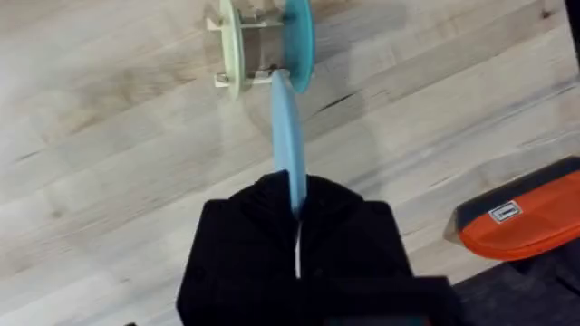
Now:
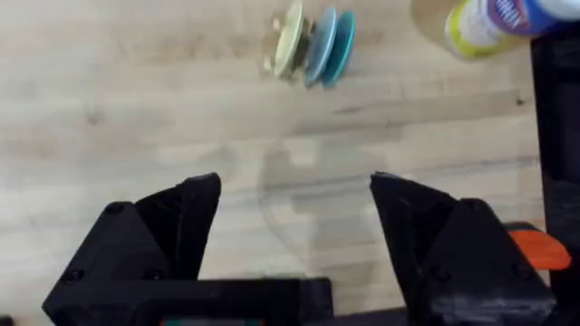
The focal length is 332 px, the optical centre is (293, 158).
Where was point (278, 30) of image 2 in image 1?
[217, 31]
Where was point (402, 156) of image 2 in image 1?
[415, 131]
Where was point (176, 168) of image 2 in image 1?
[167, 231]
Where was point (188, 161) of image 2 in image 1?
[176, 220]
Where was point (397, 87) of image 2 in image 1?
[388, 50]
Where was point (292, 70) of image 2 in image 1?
[251, 77]
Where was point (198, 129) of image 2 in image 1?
[173, 182]
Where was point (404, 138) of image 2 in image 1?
[412, 109]
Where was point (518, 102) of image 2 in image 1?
[544, 15]
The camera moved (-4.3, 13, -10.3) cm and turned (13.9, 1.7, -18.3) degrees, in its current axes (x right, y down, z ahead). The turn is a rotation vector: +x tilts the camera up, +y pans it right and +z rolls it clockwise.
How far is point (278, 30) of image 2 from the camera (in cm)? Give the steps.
Same point in image 1: (217, 31)
Lens distortion: small
Corrected for the turn = (217, 31) rotated by (-13.9, -1.7, 18.3) degrees = (241, 98)
Shift in y = 98 - 30 = 68 px
Pixels from centre = 98 - 158 = -60 px
Depth = (focal length × move down - pixels from centre × move ahead) / shift = (332 × 13 - (-60) × (-10.3)) / 68 = (4316 - 618) / 68 = 3698 / 68 = 54.4 cm
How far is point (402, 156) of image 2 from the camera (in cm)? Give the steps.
Same point in image 1: (415, 131)
Lens distortion: small
Corrected for the turn = (415, 131) rotated by (-13.9, -1.7, 18.3) degrees = (396, 250)
Shift in y = 250 - 156 = 94 px
Pixels from centre = 250 - 158 = 92 px
Depth = (focal length × move down - pixels from centre × move ahead) / shift = (332 × 13 - 92 × (-10.3)) / 94 = (4316 - (-947.6)) / 94 = 5263.6 / 94 = 56.0 cm
